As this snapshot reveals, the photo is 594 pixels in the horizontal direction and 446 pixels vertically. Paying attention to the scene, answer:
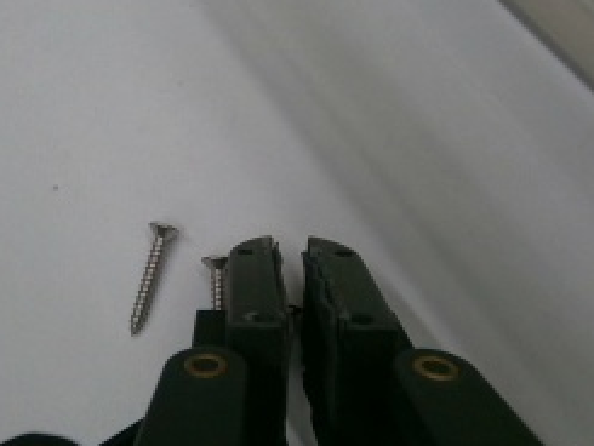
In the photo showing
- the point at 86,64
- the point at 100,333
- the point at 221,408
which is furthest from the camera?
the point at 86,64

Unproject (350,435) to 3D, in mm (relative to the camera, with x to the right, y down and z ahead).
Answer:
(7, 30, 75)

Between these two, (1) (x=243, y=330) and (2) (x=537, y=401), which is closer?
(1) (x=243, y=330)

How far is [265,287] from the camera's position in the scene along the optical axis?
3.24 inches

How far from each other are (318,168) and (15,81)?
0.265 feet

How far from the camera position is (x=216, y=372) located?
0.219 feet

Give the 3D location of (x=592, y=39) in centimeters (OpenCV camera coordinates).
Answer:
(7.2, -4.5, 13.9)

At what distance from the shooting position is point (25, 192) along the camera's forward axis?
0.119 m

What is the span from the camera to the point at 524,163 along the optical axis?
0.417 feet

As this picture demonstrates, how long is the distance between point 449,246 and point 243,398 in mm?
72

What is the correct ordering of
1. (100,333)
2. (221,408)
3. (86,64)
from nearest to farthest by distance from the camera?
(221,408), (100,333), (86,64)

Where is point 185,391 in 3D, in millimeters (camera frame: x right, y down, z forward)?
(-14, 21, 62)

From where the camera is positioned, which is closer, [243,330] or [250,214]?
[243,330]

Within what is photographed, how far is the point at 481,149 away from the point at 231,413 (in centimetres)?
9.3

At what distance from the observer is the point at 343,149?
126mm

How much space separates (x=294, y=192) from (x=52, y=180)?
5.8cm

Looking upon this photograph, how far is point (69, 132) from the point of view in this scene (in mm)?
125

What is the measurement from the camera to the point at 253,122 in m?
0.128

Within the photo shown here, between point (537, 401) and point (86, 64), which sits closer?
point (537, 401)

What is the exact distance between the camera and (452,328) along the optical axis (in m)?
0.113

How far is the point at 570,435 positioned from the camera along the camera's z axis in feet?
0.353

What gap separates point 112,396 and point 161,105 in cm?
6.9

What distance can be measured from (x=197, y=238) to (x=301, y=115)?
0.129 feet
